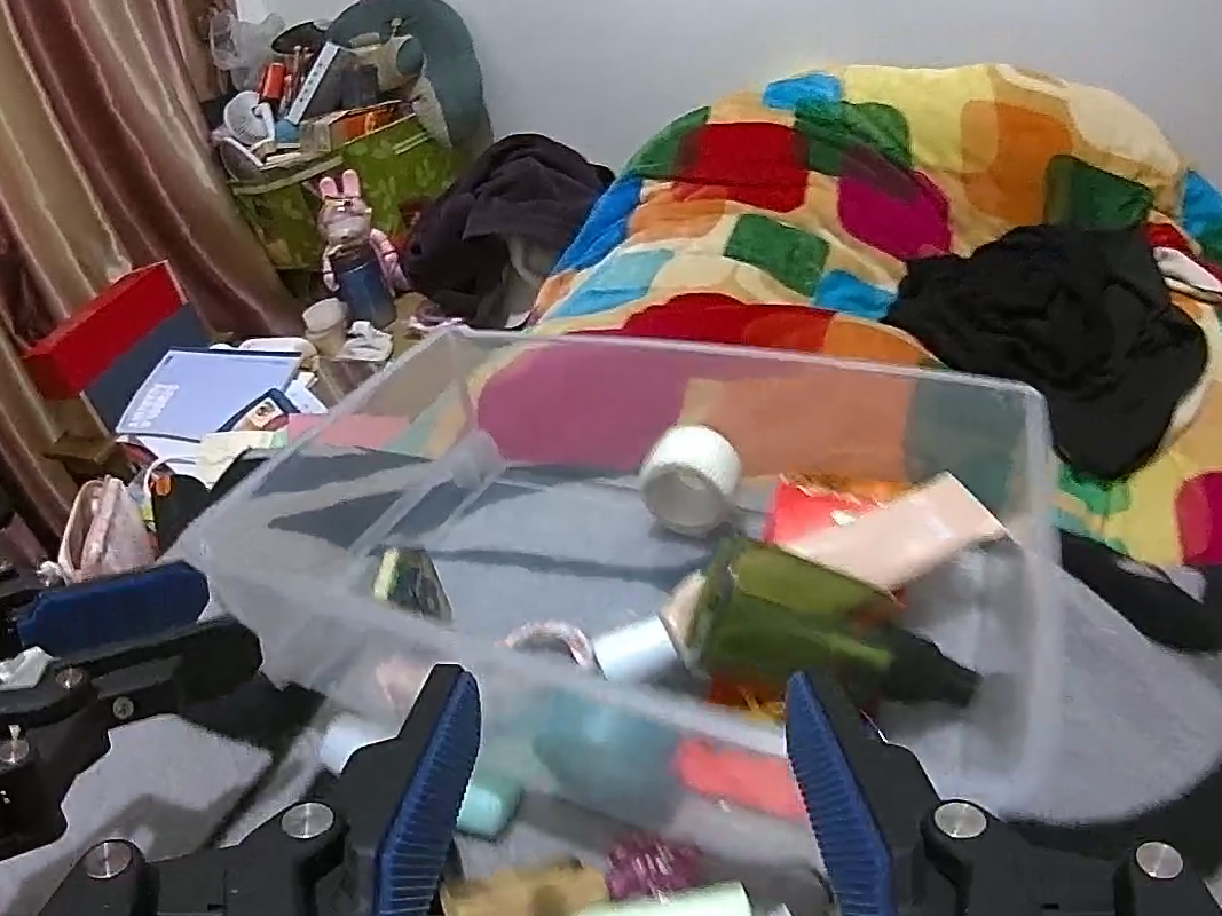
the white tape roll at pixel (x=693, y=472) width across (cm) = 3.8
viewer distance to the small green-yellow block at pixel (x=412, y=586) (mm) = 242
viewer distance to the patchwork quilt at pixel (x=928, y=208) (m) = 0.688
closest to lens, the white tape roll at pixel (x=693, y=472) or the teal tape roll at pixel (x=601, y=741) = teal tape roll
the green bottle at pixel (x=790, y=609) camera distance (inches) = 7.5
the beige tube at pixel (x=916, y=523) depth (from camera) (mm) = 227
